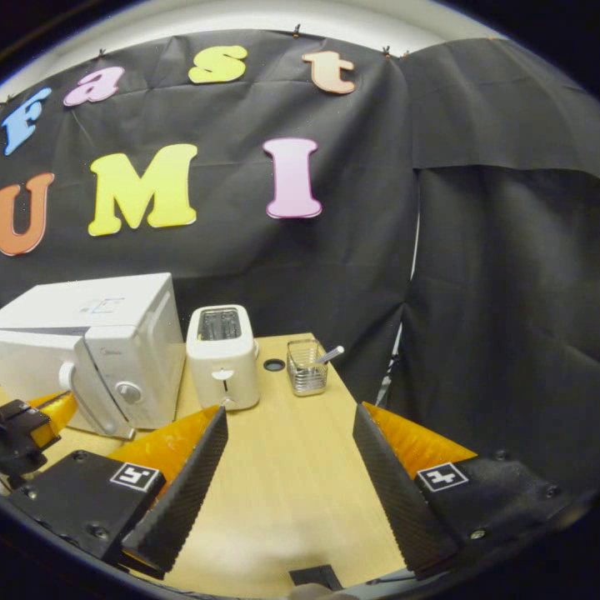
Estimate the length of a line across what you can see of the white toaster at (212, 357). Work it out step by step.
Actual size ≈ 12.0 cm
Edges: (187, 359), (256, 356)
Apparent size = √((256 − 187)² + (359 − 356)²) = 69 px
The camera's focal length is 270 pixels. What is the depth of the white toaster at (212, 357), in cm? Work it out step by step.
Distance from the camera = focal length × actual size / apparent size = 270 × 12.0 / 69 = 47.0 cm
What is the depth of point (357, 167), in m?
0.741
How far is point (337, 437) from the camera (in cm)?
41.3
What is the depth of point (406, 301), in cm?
90.6
